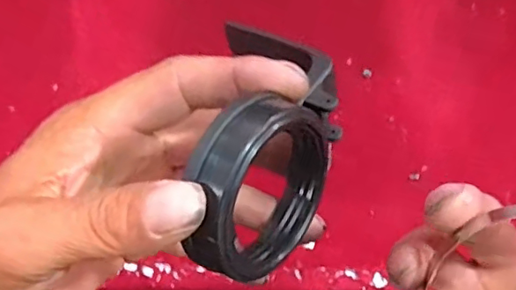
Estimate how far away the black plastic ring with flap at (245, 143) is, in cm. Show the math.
Endpoints: (295, 42), (229, 278)
Real span ≈ 10.0 cm
Apparent span = √((295 − 229)² + (278 − 42)²) = 245 px
Focal length ≈ 560 px
Depth = focal length × real span / apparent span = 560 × 10.0 / 245 = 22.9 cm
